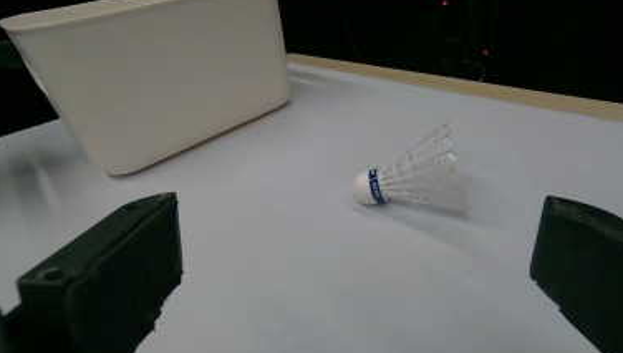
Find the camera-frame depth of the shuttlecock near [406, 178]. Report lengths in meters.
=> 0.243 meters
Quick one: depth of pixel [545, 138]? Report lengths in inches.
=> 12.2 inches
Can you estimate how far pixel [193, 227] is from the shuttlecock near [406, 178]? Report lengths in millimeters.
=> 166 millimeters
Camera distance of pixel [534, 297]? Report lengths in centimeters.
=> 18.4 centimeters
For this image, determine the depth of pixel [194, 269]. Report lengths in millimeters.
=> 244 millimeters
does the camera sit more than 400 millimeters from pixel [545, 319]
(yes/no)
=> no
